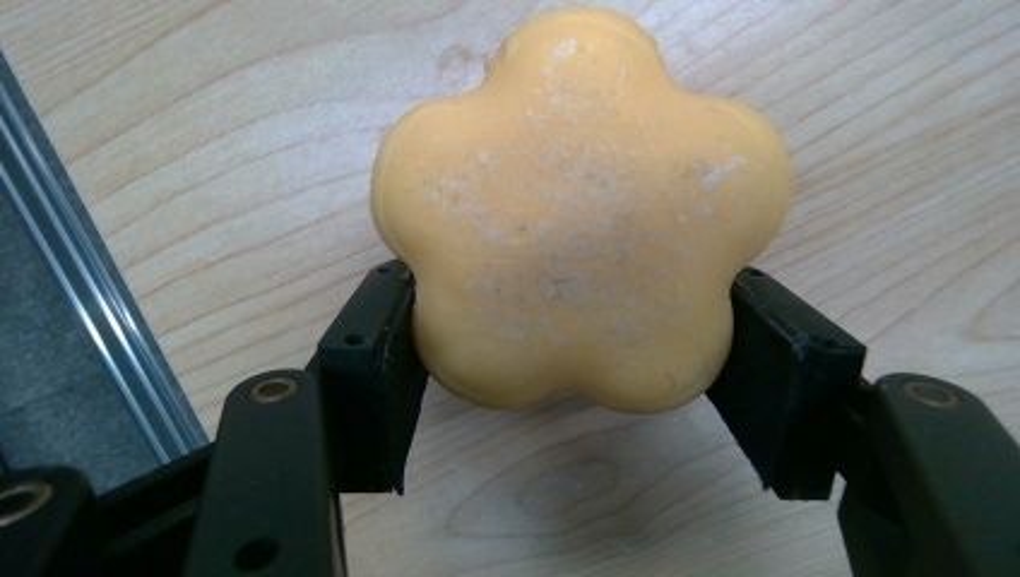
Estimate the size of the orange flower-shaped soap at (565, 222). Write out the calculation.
Real span ≈ 5.7 cm
Edge pixels: (490, 405), (644, 34)
Span in the image = sqrt((644 - 490)^2 + (405 - 34)^2) = 402 px
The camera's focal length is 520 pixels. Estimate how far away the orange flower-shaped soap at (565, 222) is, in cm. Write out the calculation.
Distance from the camera = focal length * real span / span in the image = 520 * 5.7 / 402 = 7.4 cm
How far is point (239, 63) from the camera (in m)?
0.12
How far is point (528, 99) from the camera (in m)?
0.07
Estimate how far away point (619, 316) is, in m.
0.07
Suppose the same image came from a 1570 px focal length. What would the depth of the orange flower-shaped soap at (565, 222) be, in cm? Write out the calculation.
Distance from the camera = focal length * real span / span in the image = 1570 * 5.7 / 402 = 22.3 cm
